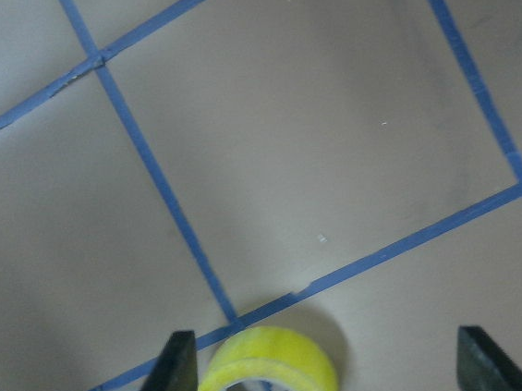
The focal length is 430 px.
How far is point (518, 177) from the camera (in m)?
0.309
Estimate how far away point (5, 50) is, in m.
0.339
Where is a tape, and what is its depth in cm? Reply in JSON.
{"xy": [278, 367], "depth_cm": 29.5}
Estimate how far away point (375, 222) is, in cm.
32.5
